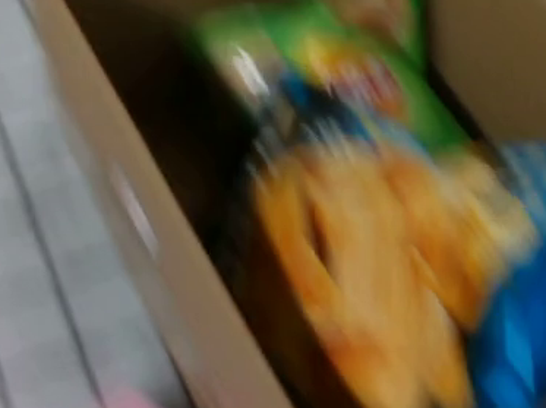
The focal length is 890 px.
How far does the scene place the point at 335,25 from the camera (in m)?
0.464

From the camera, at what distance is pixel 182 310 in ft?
1.247

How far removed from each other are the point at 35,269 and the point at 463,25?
10.25 inches

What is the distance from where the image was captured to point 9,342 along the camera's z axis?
1.489 feet

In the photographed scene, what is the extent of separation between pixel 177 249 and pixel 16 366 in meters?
0.153

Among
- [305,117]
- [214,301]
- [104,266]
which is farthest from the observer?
[104,266]

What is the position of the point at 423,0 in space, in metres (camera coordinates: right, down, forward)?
(0.084, -0.113, 0.492)

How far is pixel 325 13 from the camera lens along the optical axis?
46.7cm

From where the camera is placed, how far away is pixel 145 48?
48.5 cm

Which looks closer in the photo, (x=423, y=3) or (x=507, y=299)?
(x=507, y=299)

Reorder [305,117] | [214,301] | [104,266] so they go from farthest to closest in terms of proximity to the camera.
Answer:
[104,266] → [305,117] → [214,301]

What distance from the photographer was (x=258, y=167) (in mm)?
409

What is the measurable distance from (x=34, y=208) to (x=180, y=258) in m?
0.185

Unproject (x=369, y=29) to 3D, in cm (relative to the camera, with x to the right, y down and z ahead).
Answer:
(5.1, -9.3, 47.2)

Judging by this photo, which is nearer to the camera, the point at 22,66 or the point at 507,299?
the point at 507,299

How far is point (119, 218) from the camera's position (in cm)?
44.9

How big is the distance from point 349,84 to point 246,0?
0.277ft

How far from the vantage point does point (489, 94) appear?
466mm

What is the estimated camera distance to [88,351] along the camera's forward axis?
1.488ft

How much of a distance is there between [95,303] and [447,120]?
20.8 cm

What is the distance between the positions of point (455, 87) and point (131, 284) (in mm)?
209

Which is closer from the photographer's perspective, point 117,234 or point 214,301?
point 214,301

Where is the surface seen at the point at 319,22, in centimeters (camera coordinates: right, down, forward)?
(2.4, -9.5, 46.3)
